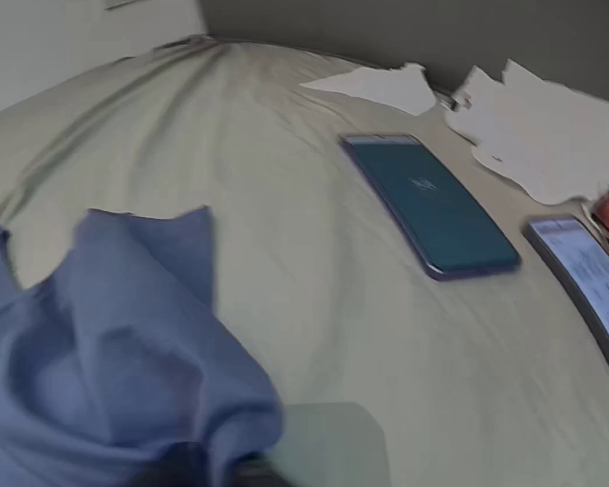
From the lens, point x=173, y=234 is about 7.6 in away.
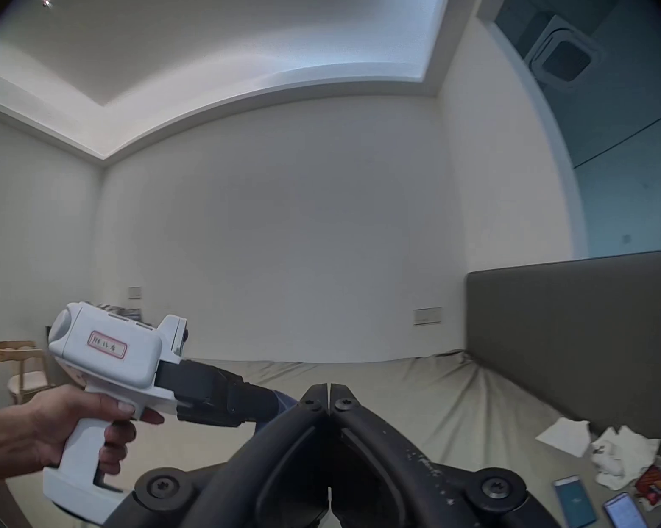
From the lens, point x=277, y=228 is about 58.2 in away.
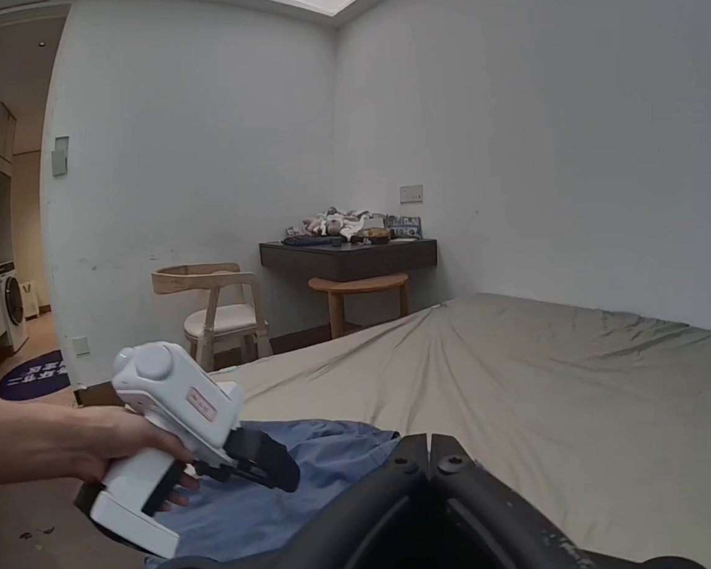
From the lens, point x=475, y=410 is about 24.8 in away.
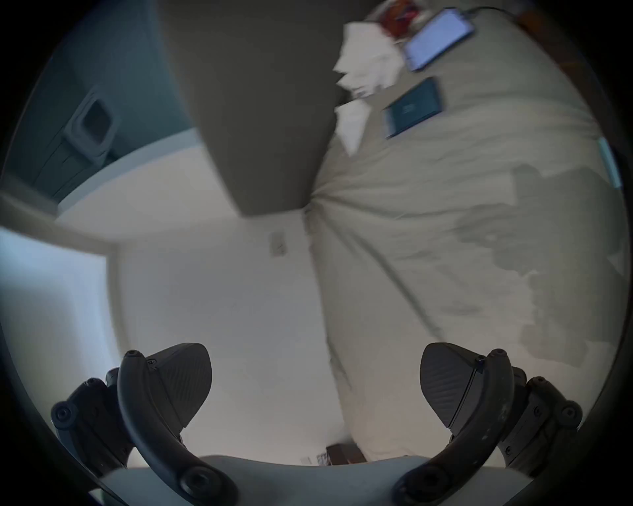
From the lens, point x=333, y=323 is about 44.6 in away.
